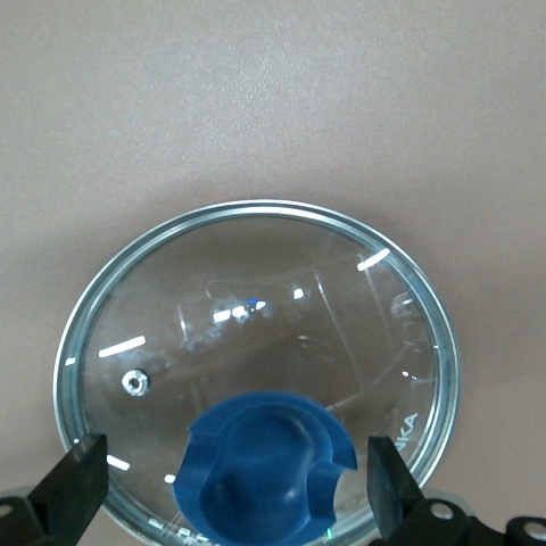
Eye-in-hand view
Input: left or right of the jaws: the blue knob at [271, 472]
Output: Hmm, right.
